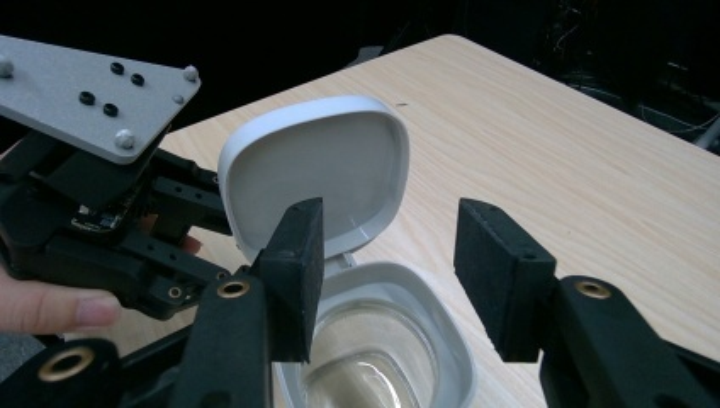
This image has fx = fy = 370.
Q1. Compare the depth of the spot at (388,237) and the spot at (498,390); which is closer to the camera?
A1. The spot at (498,390)

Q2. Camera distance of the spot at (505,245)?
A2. 8 cm

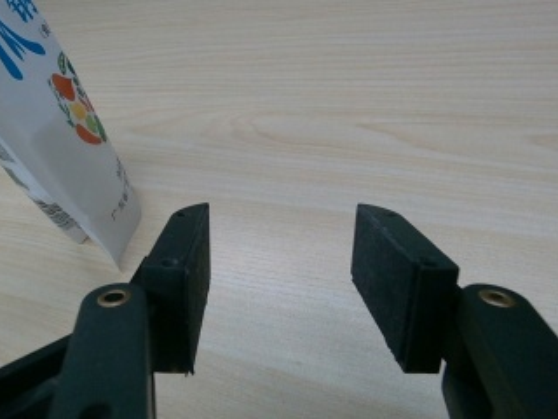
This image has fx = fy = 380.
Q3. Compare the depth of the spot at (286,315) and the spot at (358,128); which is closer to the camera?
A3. The spot at (286,315)

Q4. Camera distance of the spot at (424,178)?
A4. 20 cm

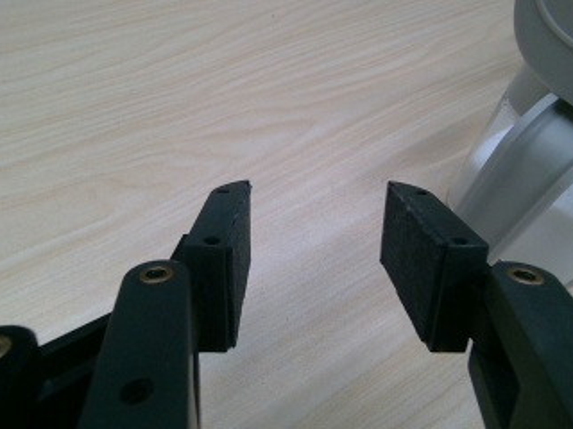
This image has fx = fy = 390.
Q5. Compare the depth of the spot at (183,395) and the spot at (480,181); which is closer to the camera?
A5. The spot at (183,395)

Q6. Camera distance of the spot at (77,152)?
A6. 21 cm

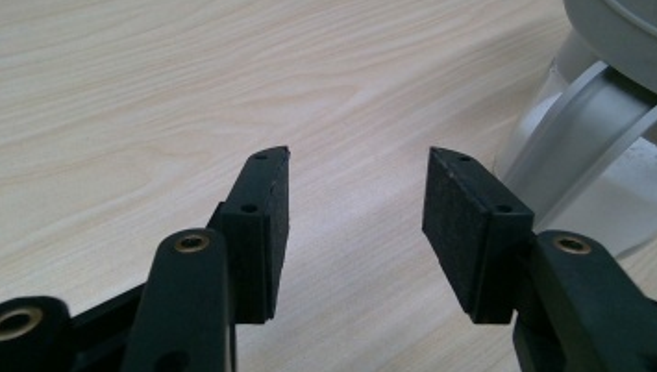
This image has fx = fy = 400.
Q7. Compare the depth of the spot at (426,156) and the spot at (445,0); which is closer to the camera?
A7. The spot at (426,156)

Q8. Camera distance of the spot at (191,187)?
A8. 19 cm

